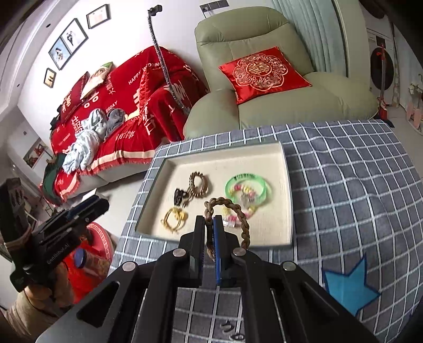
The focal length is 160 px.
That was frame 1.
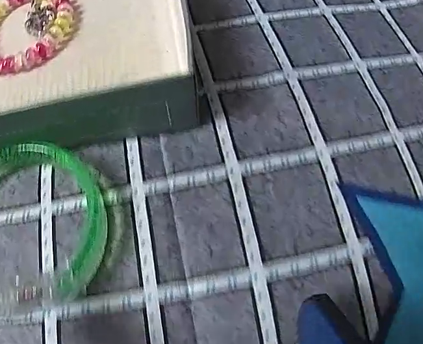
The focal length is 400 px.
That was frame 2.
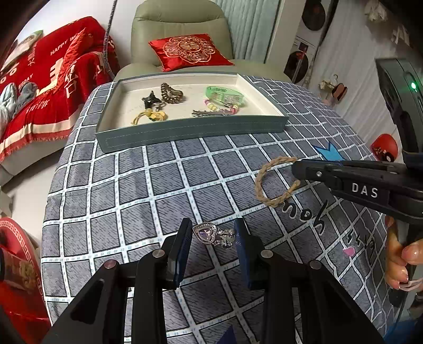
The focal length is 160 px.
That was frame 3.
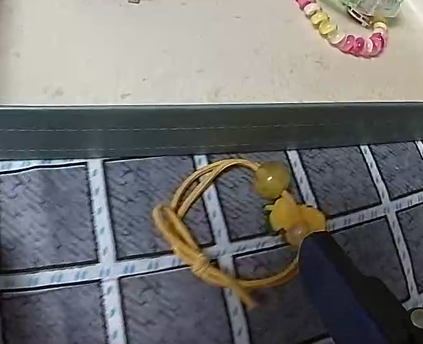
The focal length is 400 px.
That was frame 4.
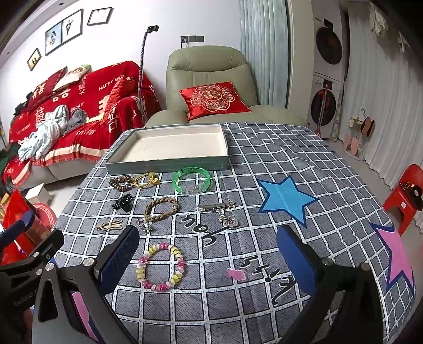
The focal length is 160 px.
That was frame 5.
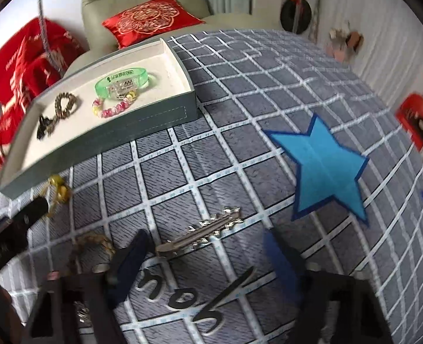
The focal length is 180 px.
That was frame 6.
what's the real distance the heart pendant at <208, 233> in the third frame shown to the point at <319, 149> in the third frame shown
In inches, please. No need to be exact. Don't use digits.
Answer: Ten inches
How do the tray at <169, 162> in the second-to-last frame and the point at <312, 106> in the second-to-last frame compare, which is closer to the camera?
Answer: The tray at <169, 162> in the second-to-last frame
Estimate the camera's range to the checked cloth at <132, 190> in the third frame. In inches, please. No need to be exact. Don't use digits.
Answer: Six inches
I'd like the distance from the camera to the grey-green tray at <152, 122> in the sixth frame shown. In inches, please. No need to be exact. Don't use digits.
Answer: Six inches
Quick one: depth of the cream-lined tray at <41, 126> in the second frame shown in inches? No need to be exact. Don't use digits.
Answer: Six inches
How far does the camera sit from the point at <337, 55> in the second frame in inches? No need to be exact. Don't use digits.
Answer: Eight inches
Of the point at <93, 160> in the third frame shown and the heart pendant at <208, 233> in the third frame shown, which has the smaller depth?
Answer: The heart pendant at <208, 233> in the third frame shown
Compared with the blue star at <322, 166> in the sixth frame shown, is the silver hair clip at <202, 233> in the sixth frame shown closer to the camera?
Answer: Yep
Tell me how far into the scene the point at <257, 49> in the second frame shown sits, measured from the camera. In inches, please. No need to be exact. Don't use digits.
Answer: Eight inches
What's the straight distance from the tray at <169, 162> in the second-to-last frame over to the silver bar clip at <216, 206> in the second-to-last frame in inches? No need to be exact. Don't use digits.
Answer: Six inches
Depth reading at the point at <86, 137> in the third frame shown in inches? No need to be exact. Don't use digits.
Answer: Eight inches
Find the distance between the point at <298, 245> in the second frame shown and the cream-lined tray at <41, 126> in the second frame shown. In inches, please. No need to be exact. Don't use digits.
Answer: Four inches
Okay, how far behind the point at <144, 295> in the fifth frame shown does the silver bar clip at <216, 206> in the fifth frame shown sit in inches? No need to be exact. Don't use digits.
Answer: Four inches
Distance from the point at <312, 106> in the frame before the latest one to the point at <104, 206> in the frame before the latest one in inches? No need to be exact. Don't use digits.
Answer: Seventy-eight inches
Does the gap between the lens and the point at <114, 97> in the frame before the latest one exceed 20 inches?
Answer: Yep
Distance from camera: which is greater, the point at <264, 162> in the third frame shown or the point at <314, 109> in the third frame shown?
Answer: The point at <314, 109> in the third frame shown
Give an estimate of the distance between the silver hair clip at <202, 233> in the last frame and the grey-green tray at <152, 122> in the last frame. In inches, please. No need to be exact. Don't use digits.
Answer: Four inches
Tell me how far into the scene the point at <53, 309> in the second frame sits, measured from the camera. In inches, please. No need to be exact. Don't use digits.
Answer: Five inches
